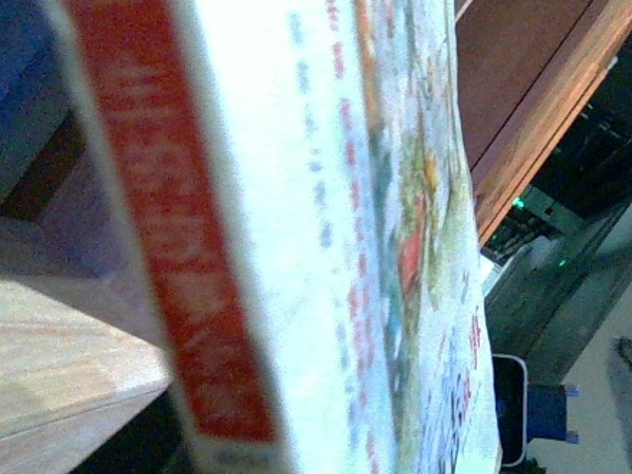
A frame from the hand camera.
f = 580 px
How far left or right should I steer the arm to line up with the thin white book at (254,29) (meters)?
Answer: left 0.021 meters
